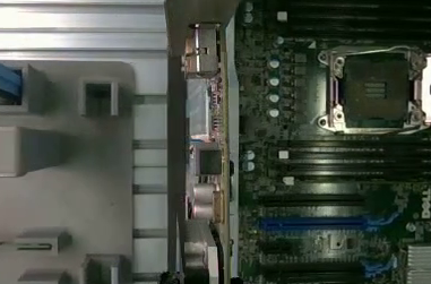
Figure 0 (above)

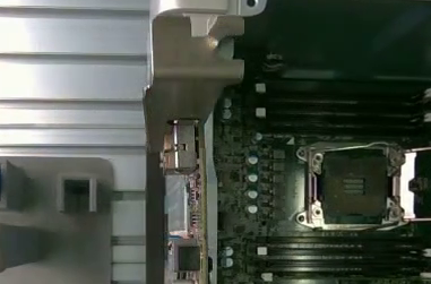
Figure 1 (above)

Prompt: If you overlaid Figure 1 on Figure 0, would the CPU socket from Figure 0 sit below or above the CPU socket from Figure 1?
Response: above

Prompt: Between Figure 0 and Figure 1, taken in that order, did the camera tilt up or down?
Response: up

